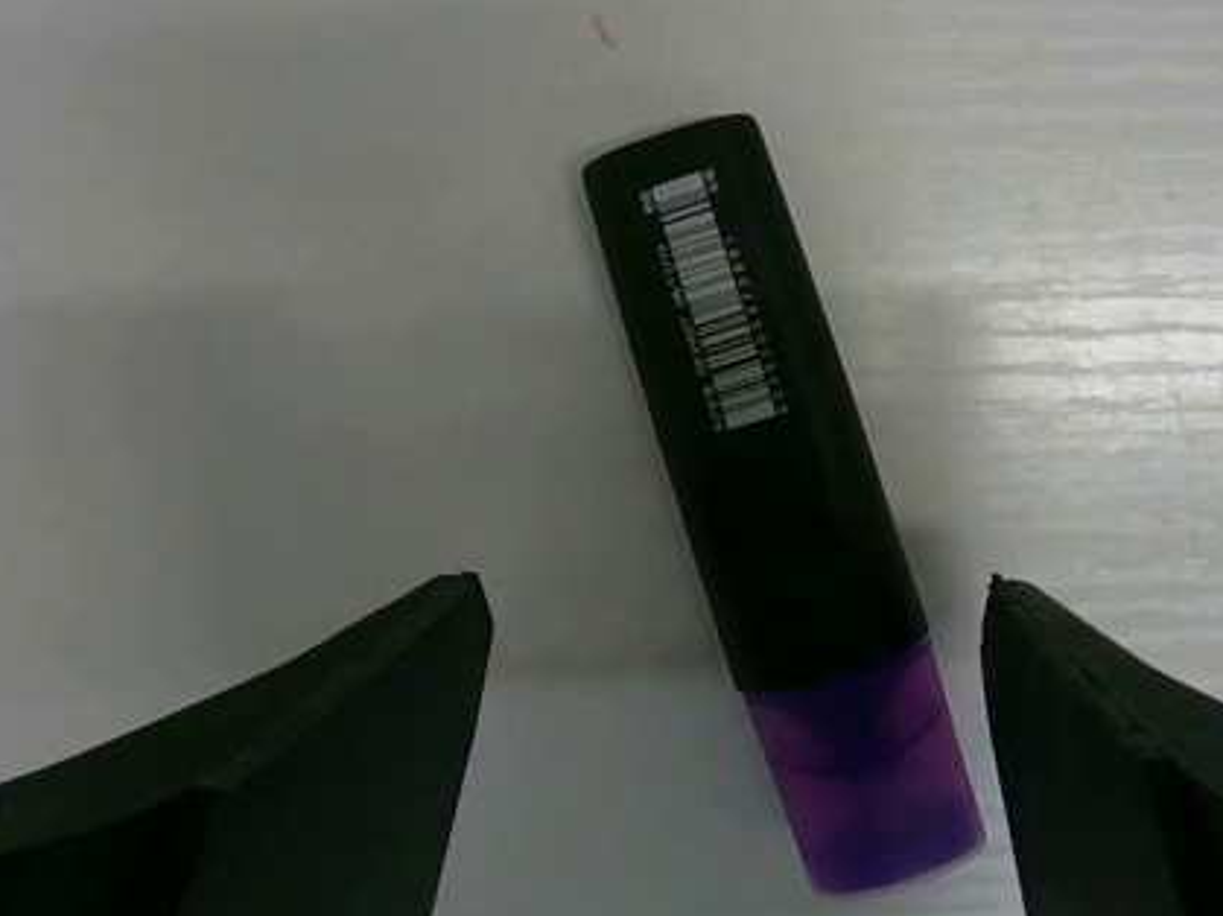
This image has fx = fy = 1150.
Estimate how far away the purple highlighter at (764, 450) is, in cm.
15.2
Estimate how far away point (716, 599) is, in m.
0.15
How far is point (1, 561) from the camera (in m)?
0.16
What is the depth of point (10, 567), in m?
0.16
